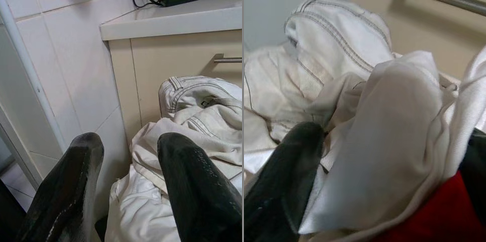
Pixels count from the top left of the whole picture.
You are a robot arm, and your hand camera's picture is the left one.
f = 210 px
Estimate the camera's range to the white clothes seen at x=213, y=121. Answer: around 11.9 in
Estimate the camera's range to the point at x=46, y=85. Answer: around 14.2 in
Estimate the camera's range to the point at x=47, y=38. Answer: around 13.7 in
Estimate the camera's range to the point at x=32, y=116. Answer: around 15.6 in
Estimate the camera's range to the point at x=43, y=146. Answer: around 17.5 in
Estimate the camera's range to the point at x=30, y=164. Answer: around 20.5 in
